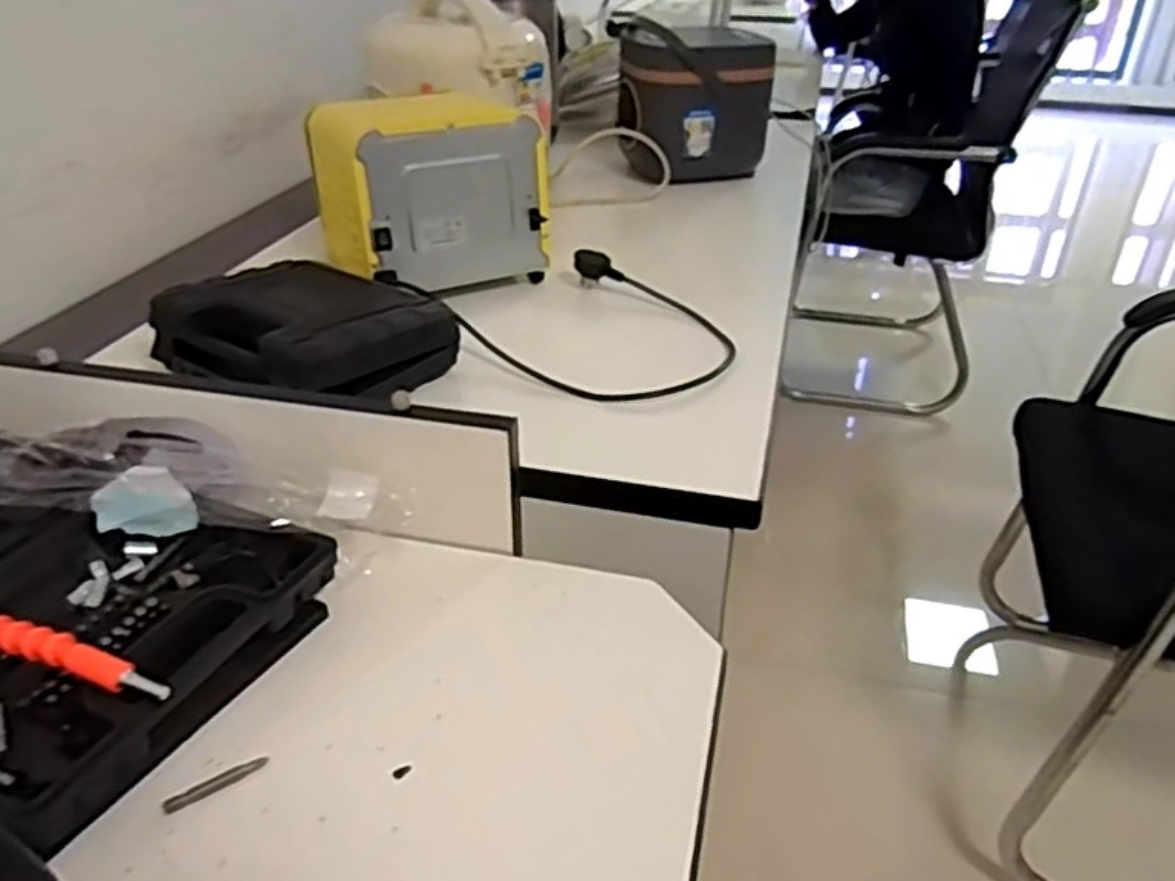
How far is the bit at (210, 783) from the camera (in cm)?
41.9
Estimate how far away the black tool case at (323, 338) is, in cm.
73.0
